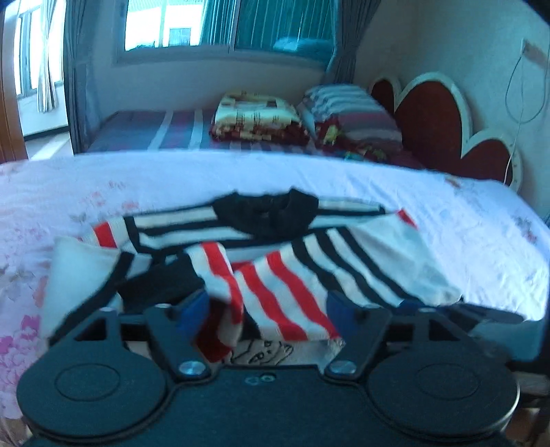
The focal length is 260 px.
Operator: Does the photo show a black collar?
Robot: yes
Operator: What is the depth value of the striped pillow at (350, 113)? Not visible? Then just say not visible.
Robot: 128.2 cm
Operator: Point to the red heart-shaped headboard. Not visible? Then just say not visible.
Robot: (443, 120)
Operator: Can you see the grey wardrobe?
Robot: no
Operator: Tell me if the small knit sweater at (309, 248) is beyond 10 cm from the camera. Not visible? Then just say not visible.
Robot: yes
